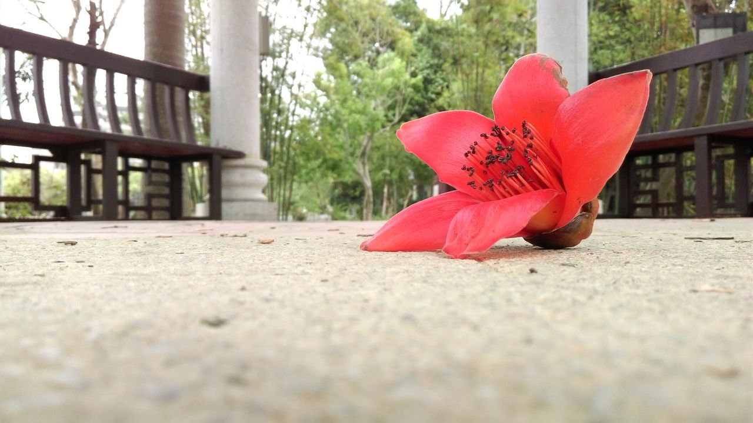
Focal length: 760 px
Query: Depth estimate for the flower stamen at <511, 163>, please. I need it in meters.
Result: 0.303 meters
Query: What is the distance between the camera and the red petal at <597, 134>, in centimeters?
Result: 27.2 centimeters
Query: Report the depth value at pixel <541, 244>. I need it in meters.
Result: 0.319 meters
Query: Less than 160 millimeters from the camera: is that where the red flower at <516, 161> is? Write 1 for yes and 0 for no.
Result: 0
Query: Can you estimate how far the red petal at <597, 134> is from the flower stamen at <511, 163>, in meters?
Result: 0.041 meters
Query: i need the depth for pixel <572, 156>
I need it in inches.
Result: 10.9 inches
